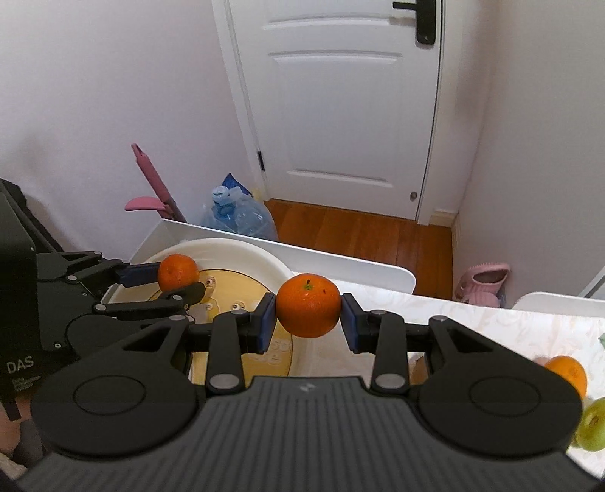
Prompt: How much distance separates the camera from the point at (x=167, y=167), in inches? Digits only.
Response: 33.5

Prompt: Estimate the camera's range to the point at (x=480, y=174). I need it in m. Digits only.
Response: 0.875

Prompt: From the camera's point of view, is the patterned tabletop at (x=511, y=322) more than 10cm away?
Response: Yes

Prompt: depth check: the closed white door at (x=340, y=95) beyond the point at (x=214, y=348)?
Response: Yes

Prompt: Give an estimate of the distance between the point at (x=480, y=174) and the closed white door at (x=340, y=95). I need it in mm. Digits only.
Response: 601

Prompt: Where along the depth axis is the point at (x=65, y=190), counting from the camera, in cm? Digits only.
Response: 50.0

